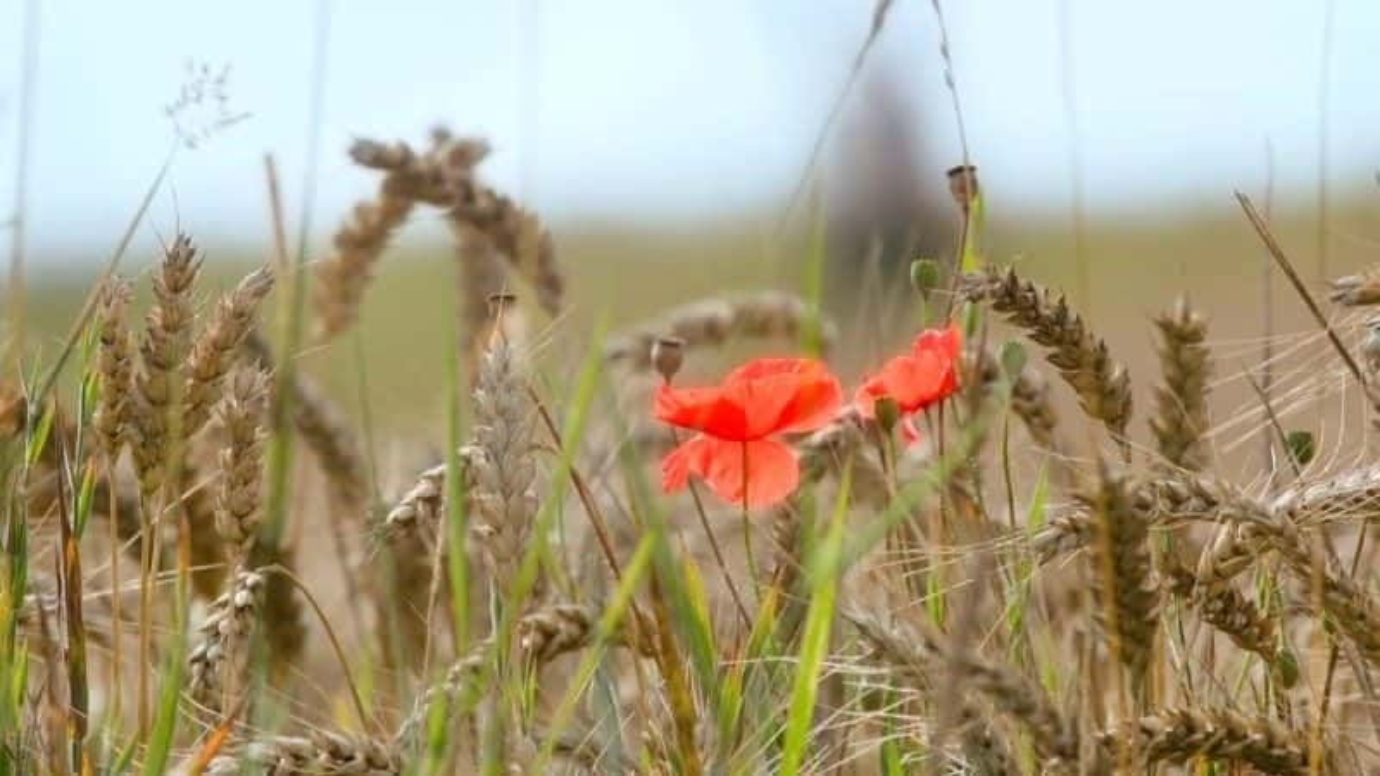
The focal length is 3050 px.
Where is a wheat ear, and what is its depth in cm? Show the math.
Pixel: (163, 362)
Edges: (145, 497), (183, 235)
Size in the image = sqrt((183 - 145)^2 + (497 - 235)^2) = 265 px
Actual size ≈ 9.1 cm
Depth = focal length * actual size / size in the image = 3050 * 9.1 / 265 = 104.7 cm
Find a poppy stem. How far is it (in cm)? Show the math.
Pixel: (716, 547)
Edges: (670, 430), (749, 630)
Size in the image = sqrt((749 - 670)^2 + (630 - 430)^2) = 215 px
Actual size ≈ 8.0 cm
Depth = focal length * actual size / size in the image = 3050 * 8.0 / 215 = 113.5 cm
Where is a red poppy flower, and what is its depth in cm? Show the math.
Pixel: (747, 428)
Edges: (661, 478), (835, 378)
Size in the image = sqrt((835 - 661)^2 + (478 - 378)^2) = 201 px
Actual size ≈ 7.4 cm
Depth = focal length * actual size / size in the image = 3050 * 7.4 / 201 = 112.3 cm
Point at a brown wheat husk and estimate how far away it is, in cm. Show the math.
Pixel: (1060, 342)
Edges: (985, 269), (1130, 413)
Size in the image = sqrt((1130 - 985)^2 + (413 - 269)^2) = 204 px
Actual size ≈ 7.0 cm
Depth = focal length * actual size / size in the image = 3050 * 7.0 / 204 = 104.7 cm
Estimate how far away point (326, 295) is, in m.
1.670
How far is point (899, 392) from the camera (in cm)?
108.8
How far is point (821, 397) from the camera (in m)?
1.129
